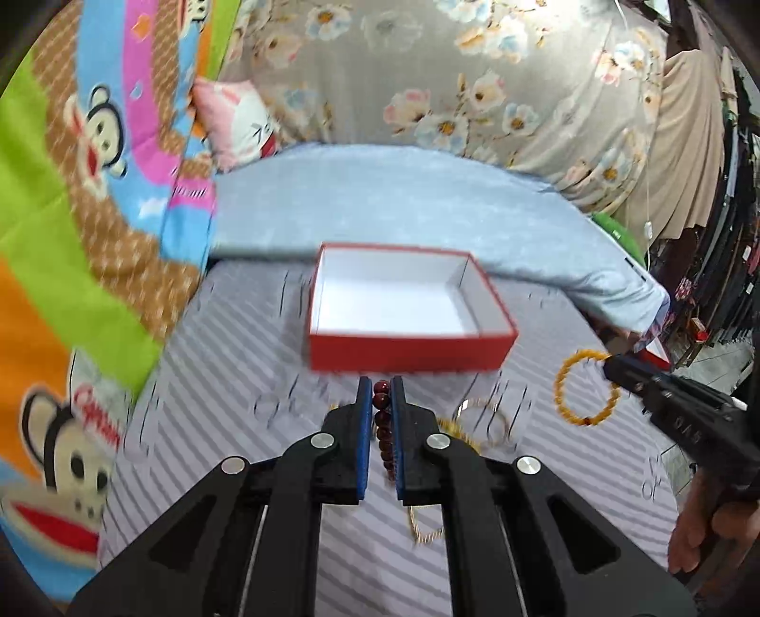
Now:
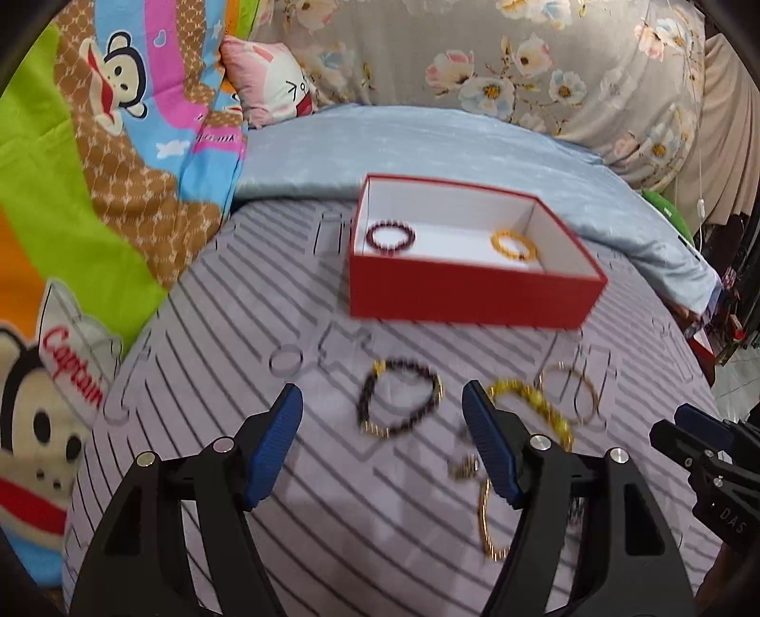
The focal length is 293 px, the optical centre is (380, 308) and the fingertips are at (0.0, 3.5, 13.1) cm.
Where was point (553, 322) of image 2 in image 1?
[474, 367]
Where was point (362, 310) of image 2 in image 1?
[320, 367]
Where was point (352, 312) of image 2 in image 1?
[313, 367]
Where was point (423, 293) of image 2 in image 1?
[365, 355]
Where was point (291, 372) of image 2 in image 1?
[270, 415]
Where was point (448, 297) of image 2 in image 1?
[384, 357]
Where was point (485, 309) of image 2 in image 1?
[416, 362]
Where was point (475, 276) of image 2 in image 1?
[402, 343]
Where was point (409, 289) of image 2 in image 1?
[354, 353]
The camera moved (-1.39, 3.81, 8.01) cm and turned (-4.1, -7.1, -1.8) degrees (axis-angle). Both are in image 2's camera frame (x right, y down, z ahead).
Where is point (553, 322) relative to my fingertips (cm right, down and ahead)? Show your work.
Same point in image 1: (474, 367)
Lens distortion: too large to triangulate
Depth by eye ≈ 23.9 cm
Right of the camera ≈ 16.2 cm
Down from the camera ≈ 1.3 cm
From the fingertips = (right, down, depth) - fingertips = (16.2, 1.3, 23.9) - (0.0, 3.5, 13.1) = (16.2, -2.2, 10.8) cm
If I closed now, would that point be between the fingertips? no
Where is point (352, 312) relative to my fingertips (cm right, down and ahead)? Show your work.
Same point in image 1: (313, 367)
Lens distortion: too large to triangulate
Depth by eye ≈ 23.9 cm
Right of the camera = (x - centre x) * depth / focal length = (352 - 380) * 23.9 / 293 = -2.3 cm
Down from the camera = (y - centre y) * depth / focal length = (312 - 308) * 23.9 / 293 = 0.3 cm
From the fingertips = (right, down, depth) - fingertips = (-2.3, 0.3, 23.9) - (0.0, 3.5, 13.1) = (-2.3, -3.2, 10.8) cm
If I closed now, would that point be between the fingertips? no
